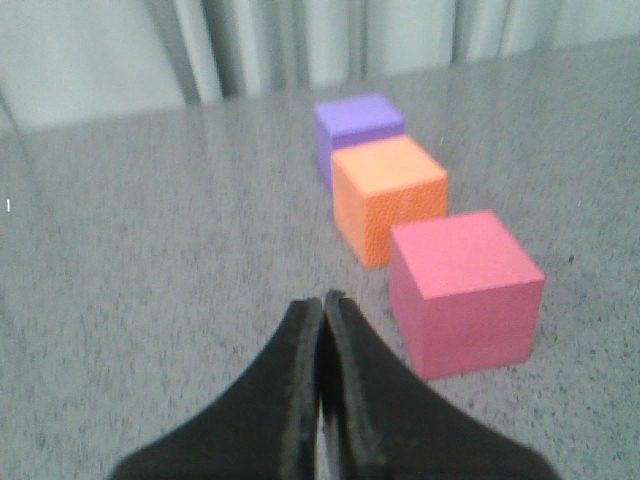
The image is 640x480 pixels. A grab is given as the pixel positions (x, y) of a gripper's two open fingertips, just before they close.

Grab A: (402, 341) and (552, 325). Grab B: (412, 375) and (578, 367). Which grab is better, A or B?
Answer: A

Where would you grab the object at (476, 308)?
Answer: [[381, 265], [545, 308]]

